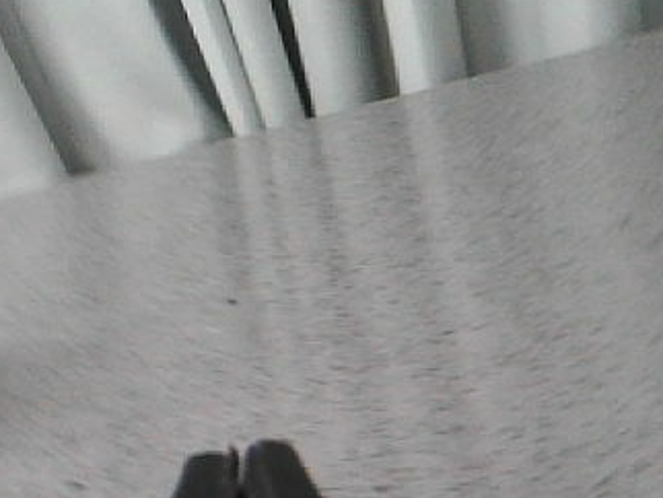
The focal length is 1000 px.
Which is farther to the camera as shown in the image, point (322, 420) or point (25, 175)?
point (25, 175)

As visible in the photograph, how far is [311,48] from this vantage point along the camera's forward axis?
0.653 m

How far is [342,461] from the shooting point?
29.3 centimetres

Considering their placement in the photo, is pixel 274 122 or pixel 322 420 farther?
pixel 274 122

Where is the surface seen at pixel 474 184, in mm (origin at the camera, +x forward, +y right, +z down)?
(476, 66, -30)

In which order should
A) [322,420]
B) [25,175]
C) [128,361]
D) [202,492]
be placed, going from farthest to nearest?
1. [25,175]
2. [128,361]
3. [322,420]
4. [202,492]

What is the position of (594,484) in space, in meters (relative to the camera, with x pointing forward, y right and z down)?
(0.260, 0.065, 0.059)

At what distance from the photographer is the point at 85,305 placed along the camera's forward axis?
44.8 centimetres

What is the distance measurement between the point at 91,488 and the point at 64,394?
72 mm

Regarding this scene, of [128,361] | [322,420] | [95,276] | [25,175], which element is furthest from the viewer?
[25,175]

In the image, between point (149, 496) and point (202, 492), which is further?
point (149, 496)

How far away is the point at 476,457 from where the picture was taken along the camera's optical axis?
0.281m

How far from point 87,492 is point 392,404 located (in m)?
0.098

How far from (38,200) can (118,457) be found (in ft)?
1.098

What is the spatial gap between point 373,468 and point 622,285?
12.0 centimetres

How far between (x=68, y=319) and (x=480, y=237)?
18.1 cm

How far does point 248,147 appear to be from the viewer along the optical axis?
0.614 metres

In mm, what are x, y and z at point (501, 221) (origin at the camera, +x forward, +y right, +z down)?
(428, 70, -12)

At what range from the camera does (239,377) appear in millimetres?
352

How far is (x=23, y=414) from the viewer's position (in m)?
0.365

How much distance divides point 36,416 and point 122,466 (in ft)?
0.200

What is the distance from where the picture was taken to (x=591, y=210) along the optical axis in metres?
0.417

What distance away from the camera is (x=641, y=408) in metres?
0.286
